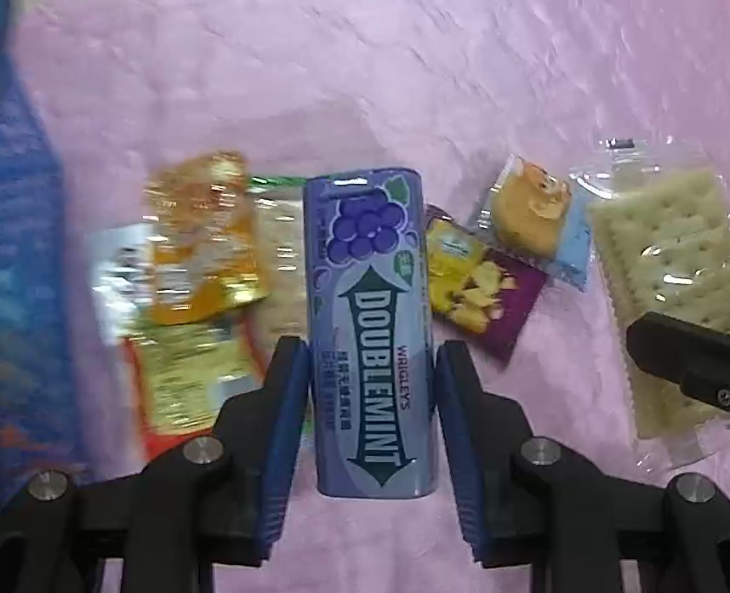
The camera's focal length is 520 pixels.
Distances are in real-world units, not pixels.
What's the as-the-crow-flies distance from the spot at pixel [87, 174] to the spot at pixel [679, 300]?
Answer:
0.297 meters
Am I right that the spot at pixel [87, 174] is closer to the camera than the spot at pixel [679, 300], or not? (Y/N)
Answer:
N
How far is it from the spot at pixel [460, 316] over to the spot at pixel [548, 302]?
Answer:
0.055 meters
Is the spot at pixel [419, 382] nearer the camera than the spot at pixel [548, 302], or is it the reverse?
Answer:
the spot at pixel [419, 382]
For this image, determine the depth of the spot at pixel [460, 316].
Answer:
0.258 meters
Is the spot at pixel [563, 379] at a shallower depth than the spot at pixel [538, 510]? (Y/N)
Answer:
N
